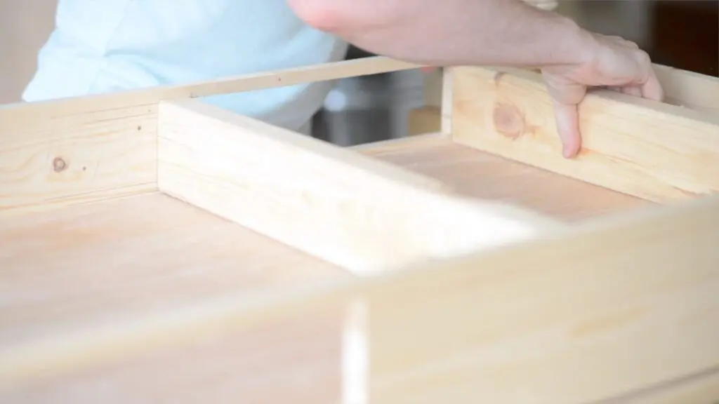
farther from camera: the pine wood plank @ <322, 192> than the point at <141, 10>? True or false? false
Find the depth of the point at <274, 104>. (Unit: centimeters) 167.8
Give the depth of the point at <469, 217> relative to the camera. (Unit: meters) 1.100
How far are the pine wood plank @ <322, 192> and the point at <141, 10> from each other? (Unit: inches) 18.4
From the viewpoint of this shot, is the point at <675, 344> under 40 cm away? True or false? false
